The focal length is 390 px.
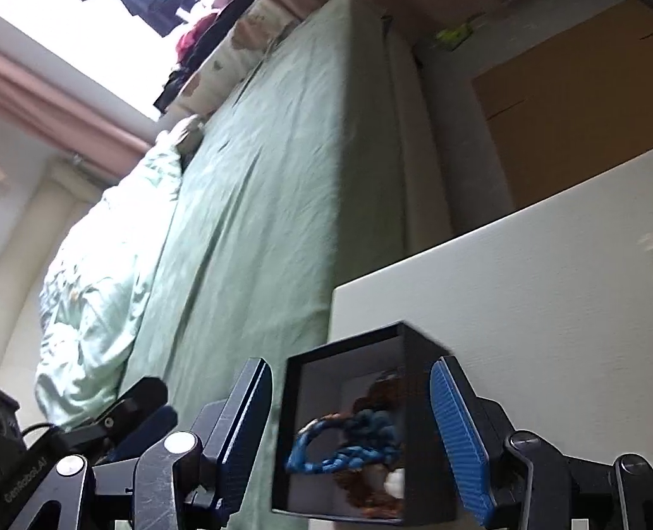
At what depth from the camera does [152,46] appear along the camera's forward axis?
5.953 ft

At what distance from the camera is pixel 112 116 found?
1793 mm

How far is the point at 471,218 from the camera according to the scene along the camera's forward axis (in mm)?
856

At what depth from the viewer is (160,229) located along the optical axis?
47.31 inches

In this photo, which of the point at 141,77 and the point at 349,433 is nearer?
the point at 349,433

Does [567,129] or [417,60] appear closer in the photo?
[567,129]

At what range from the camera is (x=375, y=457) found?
21.2 centimetres

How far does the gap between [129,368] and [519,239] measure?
34.88 inches

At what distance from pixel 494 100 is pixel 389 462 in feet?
3.490

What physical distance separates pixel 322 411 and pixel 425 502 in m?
0.119

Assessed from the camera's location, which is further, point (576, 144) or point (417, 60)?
point (417, 60)

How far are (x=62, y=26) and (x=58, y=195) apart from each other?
105.2 cm

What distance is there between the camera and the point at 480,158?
3.024 ft

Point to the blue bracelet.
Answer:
(342, 444)

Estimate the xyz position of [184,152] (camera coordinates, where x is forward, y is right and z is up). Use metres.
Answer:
(1.538, -0.608, 0.476)

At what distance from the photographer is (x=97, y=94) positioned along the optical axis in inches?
66.47

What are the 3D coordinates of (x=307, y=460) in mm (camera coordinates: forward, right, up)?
(223, -13, -123)

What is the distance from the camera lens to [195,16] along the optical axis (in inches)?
74.22
